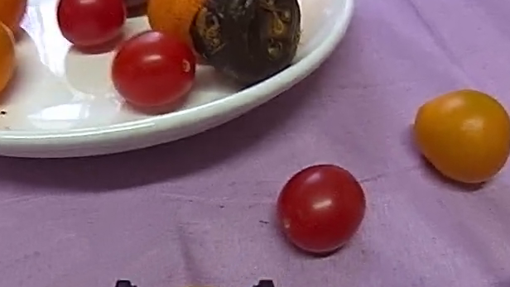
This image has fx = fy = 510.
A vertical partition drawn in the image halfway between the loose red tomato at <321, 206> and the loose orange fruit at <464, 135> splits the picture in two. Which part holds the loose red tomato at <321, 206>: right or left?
left
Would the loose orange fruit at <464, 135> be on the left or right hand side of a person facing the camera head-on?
left
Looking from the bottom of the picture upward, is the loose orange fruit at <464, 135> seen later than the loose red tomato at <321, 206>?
yes
